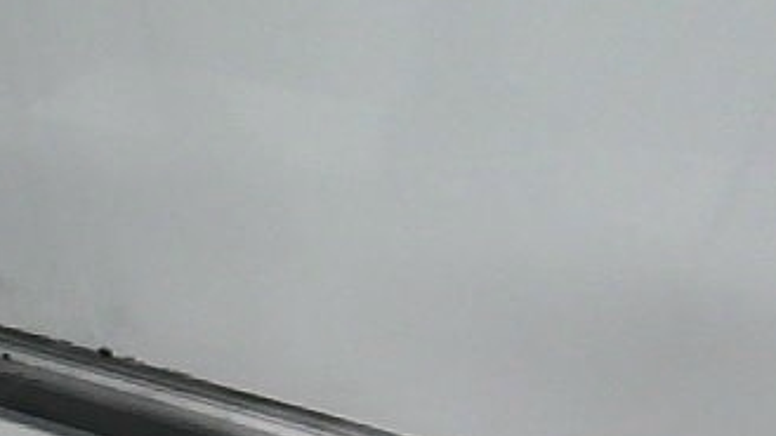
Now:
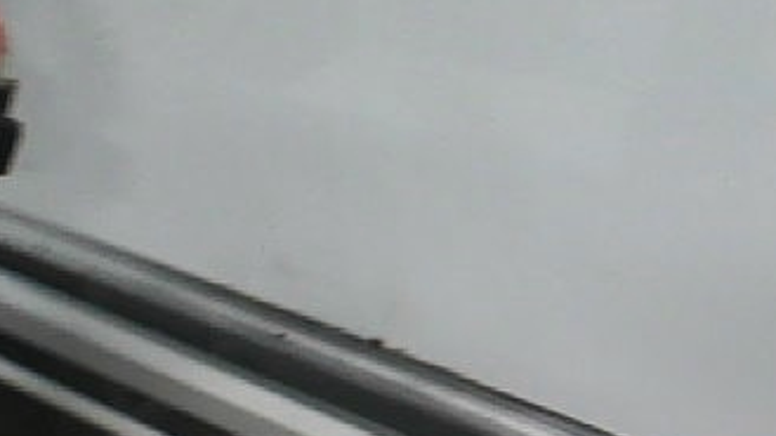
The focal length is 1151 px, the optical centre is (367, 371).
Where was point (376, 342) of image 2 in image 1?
[103, 353]
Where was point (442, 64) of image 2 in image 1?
[126, 51]
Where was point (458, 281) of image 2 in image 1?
[176, 278]
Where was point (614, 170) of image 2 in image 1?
[308, 147]
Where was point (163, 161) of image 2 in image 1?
out of view
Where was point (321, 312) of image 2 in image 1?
[44, 326]
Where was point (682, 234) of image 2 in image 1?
[380, 206]
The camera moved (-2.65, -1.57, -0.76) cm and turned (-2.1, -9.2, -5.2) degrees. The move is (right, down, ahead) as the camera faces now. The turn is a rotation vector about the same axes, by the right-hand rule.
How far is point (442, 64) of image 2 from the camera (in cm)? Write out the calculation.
Same point in image 1: (126, 51)
Lens distortion: small
Corrected for the turn = (126, 51) rotated by (2.1, 9.2, 5.2) degrees = (344, -1)
Disparity in x = 344 − 442 = -98 px
Pixels from centre = 344 − 367 = -23 px
Depth = (focal length × move right − pixels from centre × move ahead) ÷ disparity = (1151 × (-2.65) − (-23) × (-0.76)) ÷ (-98) = (-3050.15 − 17.48) ÷ (-98) = -3067.63 ÷ (-98) = 31.3 cm
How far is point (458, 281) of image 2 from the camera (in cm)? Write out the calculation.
Same point in image 1: (176, 278)
Lens distortion: small
Corrected for the turn = (176, 278) rotated by (2.1, 9.2, 5.2) degrees = (373, 228)
Disparity in x = 373 − 458 = -85 px
Pixels from centre = 373 − 367 = 6 px
Depth = (focal length × move right − pixels from centre × move ahead) ÷ disparity = (1151 × (-2.65) − 6 × (-0.76)) ÷ (-85) = (-3050.15 − (-4.56)) ÷ (-85) = -3045.59 ÷ (-85) = 35.8 cm
